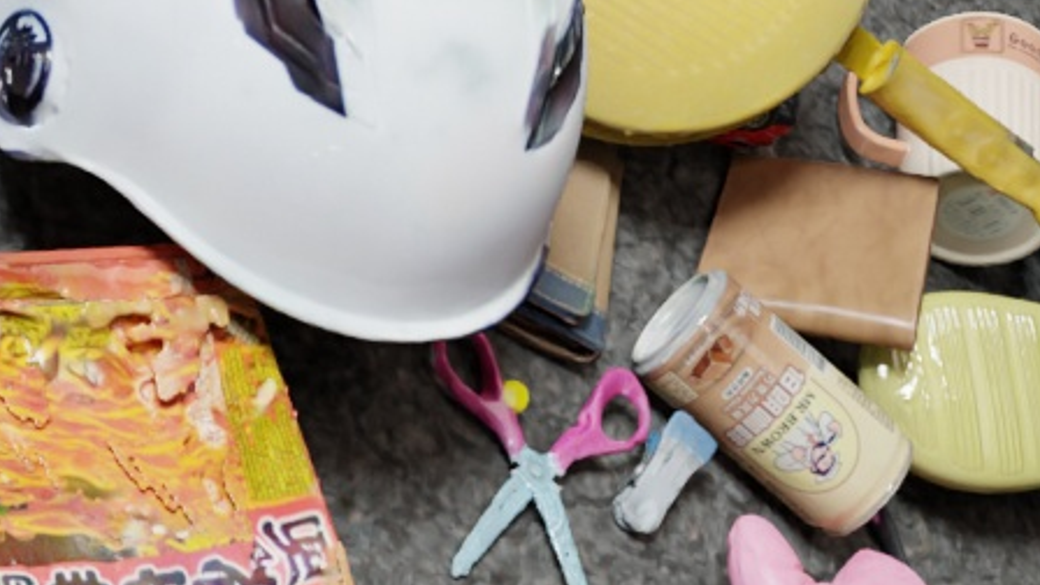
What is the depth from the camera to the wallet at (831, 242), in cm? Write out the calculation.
Opposite edges: (708, 228), (928, 268)
True span across the line of sight ~ 10.2 cm
Apparent span = sqrt((928 - 708)**2 + (268 - 228)**2) = 224 px
Focal length ~ 2130 px
Distance = focal length * true span / apparent span = 2130 * 10.2 / 224 = 97.0 cm
